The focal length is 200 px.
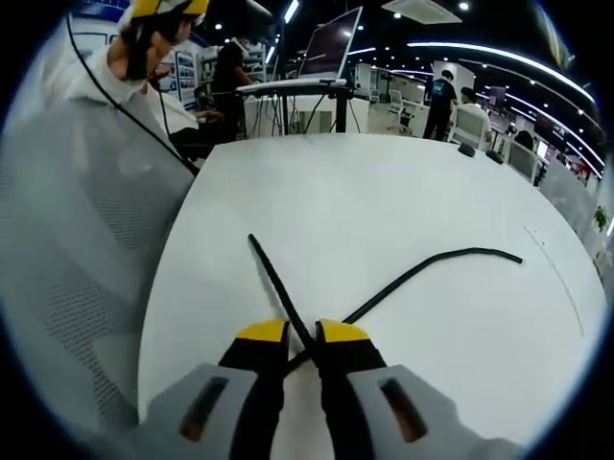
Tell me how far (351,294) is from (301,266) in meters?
0.049

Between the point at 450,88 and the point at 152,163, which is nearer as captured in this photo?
the point at 152,163

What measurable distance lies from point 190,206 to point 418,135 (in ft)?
14.241

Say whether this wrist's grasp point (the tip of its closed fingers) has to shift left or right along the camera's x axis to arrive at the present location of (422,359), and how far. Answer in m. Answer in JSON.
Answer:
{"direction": "right", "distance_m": 0.079}

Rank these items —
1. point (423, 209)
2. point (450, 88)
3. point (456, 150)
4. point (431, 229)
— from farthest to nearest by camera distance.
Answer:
point (450, 88) → point (456, 150) → point (423, 209) → point (431, 229)

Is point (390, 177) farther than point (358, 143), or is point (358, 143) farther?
point (358, 143)

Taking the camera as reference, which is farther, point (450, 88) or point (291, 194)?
point (450, 88)

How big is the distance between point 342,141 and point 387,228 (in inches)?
12.46

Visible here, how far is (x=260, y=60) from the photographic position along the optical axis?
3080 millimetres

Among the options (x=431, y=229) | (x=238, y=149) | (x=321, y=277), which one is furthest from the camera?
(x=238, y=149)

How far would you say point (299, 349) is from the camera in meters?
0.118

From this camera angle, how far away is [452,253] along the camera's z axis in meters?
0.174

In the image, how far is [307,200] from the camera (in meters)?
0.249

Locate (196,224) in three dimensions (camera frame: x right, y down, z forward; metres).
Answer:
(-0.132, -0.008, 0.217)

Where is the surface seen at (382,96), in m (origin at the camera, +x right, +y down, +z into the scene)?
(2.070, -3.701, 4.349)

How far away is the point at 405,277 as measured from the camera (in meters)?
0.156

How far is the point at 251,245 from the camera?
0.192 m

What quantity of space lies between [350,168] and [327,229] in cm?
16.6

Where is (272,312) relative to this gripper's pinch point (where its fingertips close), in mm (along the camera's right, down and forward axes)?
(-29, -1, 15)

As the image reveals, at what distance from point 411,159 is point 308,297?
15.15 inches

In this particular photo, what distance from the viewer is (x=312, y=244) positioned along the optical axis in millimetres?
193

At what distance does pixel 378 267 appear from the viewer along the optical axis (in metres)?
0.171

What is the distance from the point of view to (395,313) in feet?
0.448

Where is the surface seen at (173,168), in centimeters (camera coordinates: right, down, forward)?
(-22.1, -10.5, 27.1)

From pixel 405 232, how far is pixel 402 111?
4533mm

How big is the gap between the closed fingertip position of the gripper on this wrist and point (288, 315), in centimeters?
1.8

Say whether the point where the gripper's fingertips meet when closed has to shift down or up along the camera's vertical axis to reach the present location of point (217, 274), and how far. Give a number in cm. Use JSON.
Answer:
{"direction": "up", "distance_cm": 2.3}
